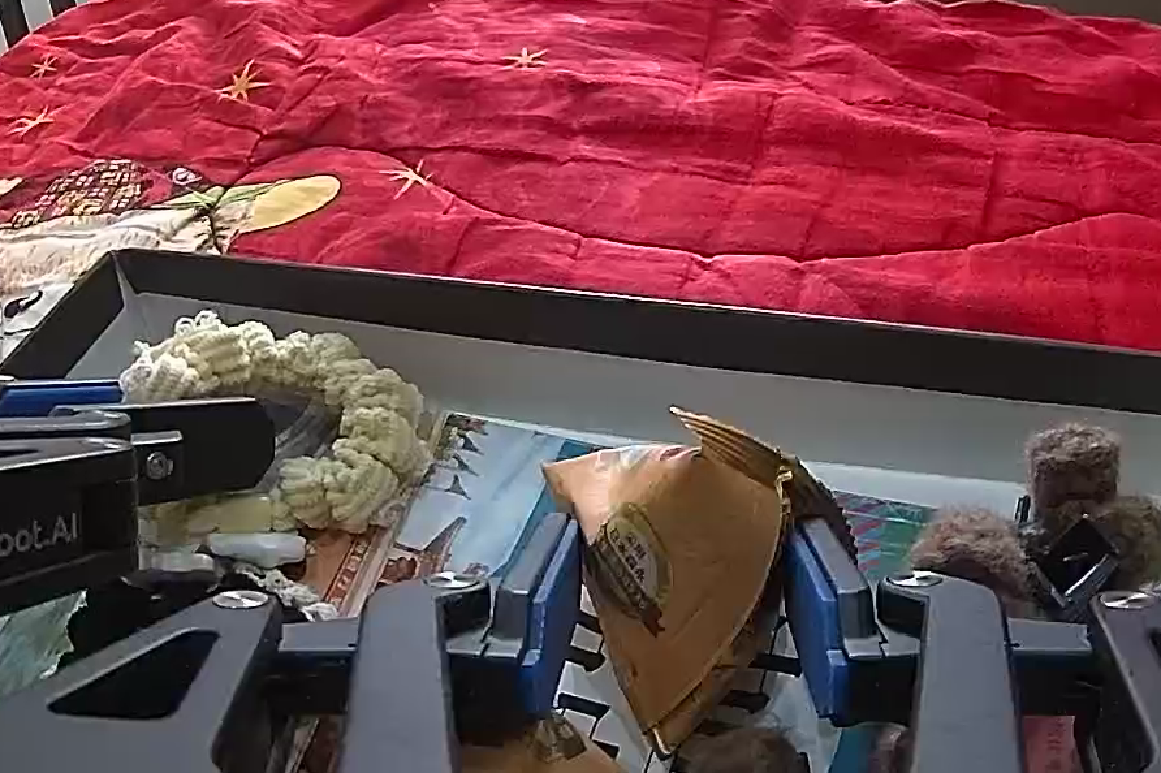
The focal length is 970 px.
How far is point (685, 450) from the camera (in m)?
0.14
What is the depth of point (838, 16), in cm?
41.5
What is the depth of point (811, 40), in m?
0.41
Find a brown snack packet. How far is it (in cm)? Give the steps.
Location: (680, 530)
Edges: (598, 611), (776, 548)
Apparent size = √((776 − 598)² + (611 − 548)²) = 189 px
Real size ≈ 2.7 cm
Depth = focal length × real size / apparent size = 970 × 2.7 / 189 = 13.9 cm
